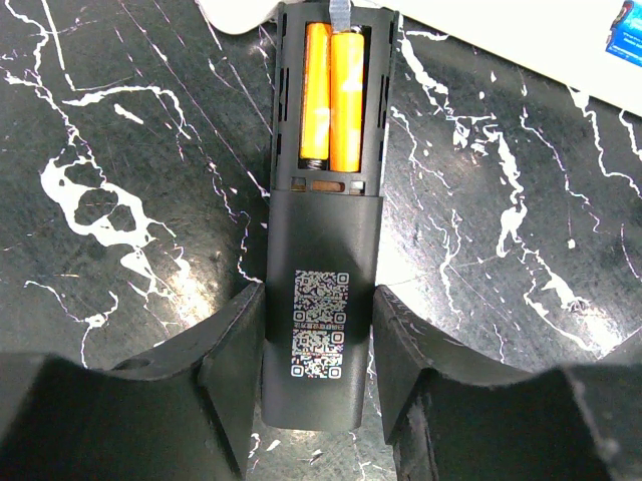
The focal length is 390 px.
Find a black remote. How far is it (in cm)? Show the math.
Pixel: (321, 230)
Opposite edges: (270, 211), (381, 219)
Apparent size = √((381 - 270)² + (219 - 211)²) = 111 px
Actual size ≈ 3.9 cm
Distance = focal length × actual size / apparent size = 390 × 3.9 / 111 = 13.7 cm
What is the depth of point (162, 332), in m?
0.15
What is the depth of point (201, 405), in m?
0.07
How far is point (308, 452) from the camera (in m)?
0.16
